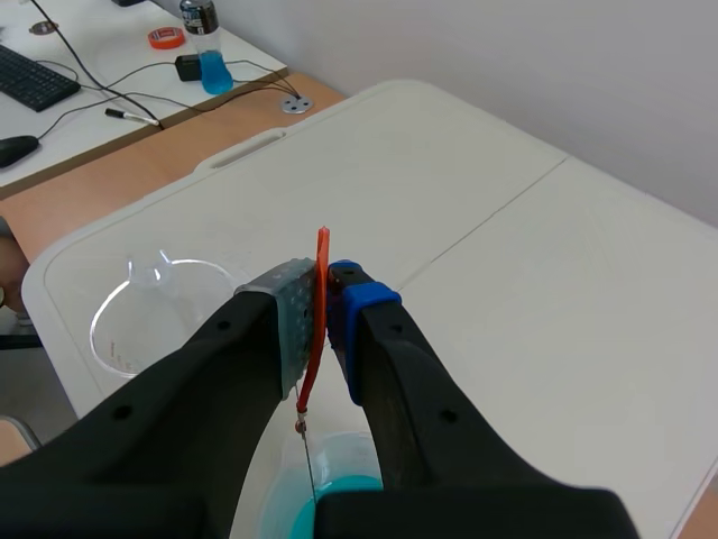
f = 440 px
> Let me know the depth of pixel (162, 264).
Roughly 31.0 cm
> Let me know the depth of pixel (256, 108).
Roughly 94.9 cm
> Let me know the depth of pixel (629, 430).
Roughly 31.2 cm
> Let me know the depth of pixel (682, 504).
Roughly 28.2 cm
> Let me know the depth of pixel (163, 454).
Roughly 6.4 cm
